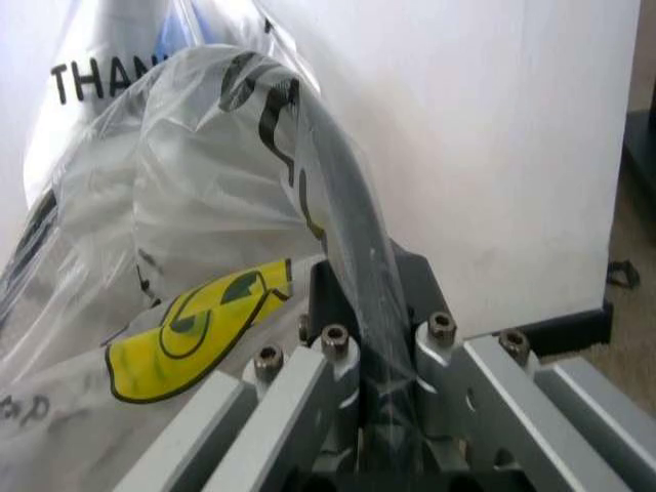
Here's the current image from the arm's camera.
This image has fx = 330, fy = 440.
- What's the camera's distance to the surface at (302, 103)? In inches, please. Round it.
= 4
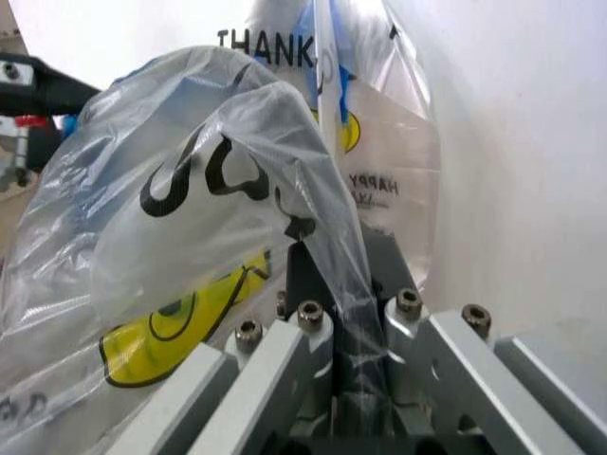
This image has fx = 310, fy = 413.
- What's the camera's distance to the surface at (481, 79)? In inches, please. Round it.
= 14
